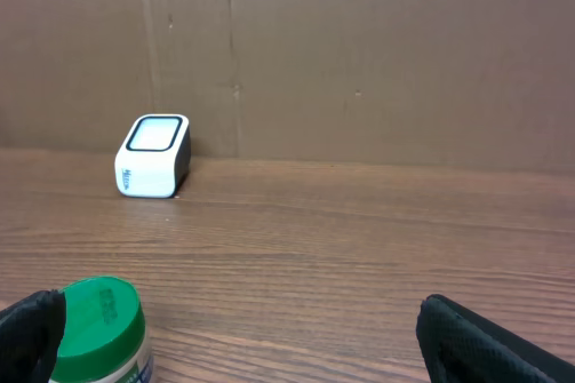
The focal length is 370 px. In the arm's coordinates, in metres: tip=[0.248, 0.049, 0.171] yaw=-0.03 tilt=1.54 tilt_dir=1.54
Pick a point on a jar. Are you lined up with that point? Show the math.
Jar: pixel (103, 326)
Spot straight below the gripper: below the picture
Offset right in the picture ≈ -0.089 m
Offset up in the picture ≈ 0.089 m
Picture right, in the arm's axes = (cos(yaw), sin(yaw)) = (cos(-0.03), sin(-0.03)) = (1.000, -0.030)
Picture up, in the arm's axes = (-sin(yaw), cos(yaw)) = (0.030, 1.000)
Move = offset right · picture right + offset up · picture up = -0.089 · (1.000, -0.030) + 0.089 · (0.030, 1.000) = (-0.086, 0.092) m
Goal = tip + move = (0.248, 0.049) + (-0.086, 0.092) = (0.162, 0.141) m
Distance to move = √((-0.086)² + 0.092²) = 0.126 m
Lined up (within 0.02 m)? 0.126 ≥ 0.02, so no
